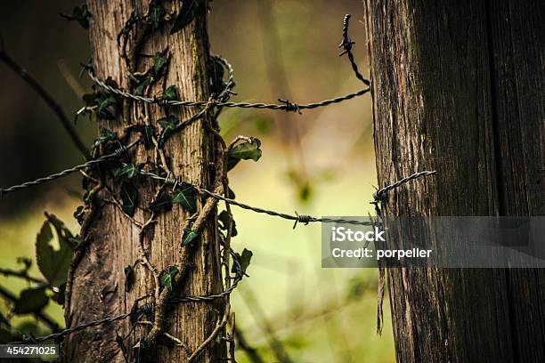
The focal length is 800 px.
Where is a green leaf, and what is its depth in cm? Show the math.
Location: (53, 256)
Opposite edges: (52, 214), (56, 286)
Apparent size = sqrt((56 - 52)^2 + (286 - 214)^2) = 72 px
Real size: about 10.0 cm
Distance from the camera = focal length * real size / apparent size = 800 * 10.0 / 72 = 111.1 cm
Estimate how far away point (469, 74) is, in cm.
79.8
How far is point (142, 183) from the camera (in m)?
0.872
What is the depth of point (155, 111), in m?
0.873
